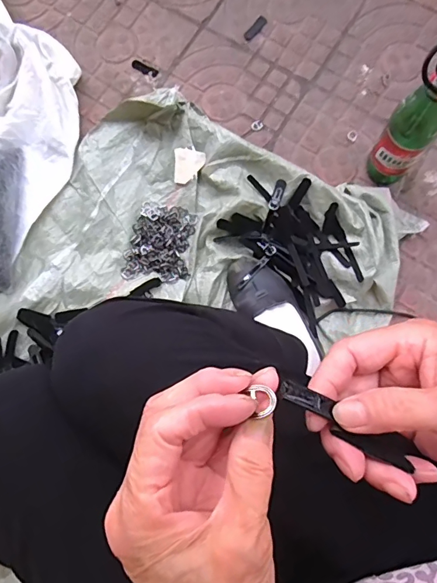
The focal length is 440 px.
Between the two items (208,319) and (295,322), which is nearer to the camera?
(208,319)

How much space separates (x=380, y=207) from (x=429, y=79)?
22.4 centimetres

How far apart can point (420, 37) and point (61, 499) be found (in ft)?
3.026

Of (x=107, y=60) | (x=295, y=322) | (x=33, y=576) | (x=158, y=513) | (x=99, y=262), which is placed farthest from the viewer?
(x=107, y=60)

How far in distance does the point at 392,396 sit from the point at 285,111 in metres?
0.700

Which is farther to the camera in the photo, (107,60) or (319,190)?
(107,60)

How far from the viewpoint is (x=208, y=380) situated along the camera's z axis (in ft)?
0.724

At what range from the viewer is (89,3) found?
33.56 inches

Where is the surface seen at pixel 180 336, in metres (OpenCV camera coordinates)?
(-0.027, 0.033, 0.317)

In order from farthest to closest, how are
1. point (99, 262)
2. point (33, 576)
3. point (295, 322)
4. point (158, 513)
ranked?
1. point (99, 262)
2. point (295, 322)
3. point (33, 576)
4. point (158, 513)

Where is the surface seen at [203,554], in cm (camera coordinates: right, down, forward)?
(-0.6, 11.2, 18.6)

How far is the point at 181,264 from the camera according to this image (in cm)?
75.6

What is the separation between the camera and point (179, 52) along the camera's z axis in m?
0.826

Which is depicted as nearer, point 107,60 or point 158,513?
point 158,513

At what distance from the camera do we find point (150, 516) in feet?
0.622

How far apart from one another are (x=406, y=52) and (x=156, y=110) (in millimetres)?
473

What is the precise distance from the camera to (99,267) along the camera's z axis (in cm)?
75.2

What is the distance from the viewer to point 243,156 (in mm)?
733

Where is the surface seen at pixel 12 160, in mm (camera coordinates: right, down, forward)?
(-361, -230, 762)

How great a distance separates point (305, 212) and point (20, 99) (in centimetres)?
54.4

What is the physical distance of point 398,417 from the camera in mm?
213

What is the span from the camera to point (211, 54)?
2.702 feet

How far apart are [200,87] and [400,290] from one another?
516 millimetres
